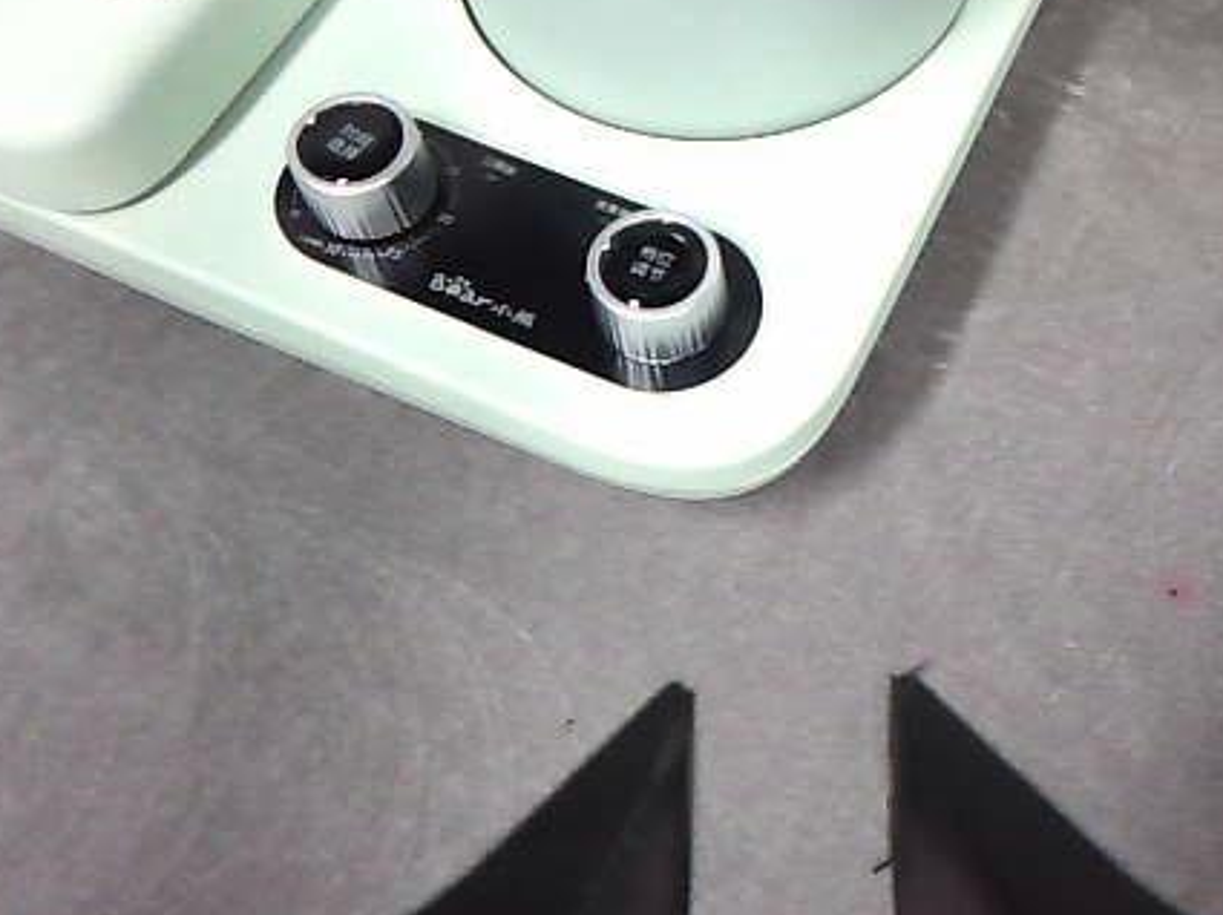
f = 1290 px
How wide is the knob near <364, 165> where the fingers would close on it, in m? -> Around 0.032 meters across.
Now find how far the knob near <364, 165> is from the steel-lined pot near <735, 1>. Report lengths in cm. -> About 10.1 centimeters, straight-line.
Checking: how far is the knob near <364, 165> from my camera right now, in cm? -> It's roughly 32.4 centimeters from the lens.
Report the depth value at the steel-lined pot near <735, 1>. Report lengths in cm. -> The depth is 31.1 centimeters.
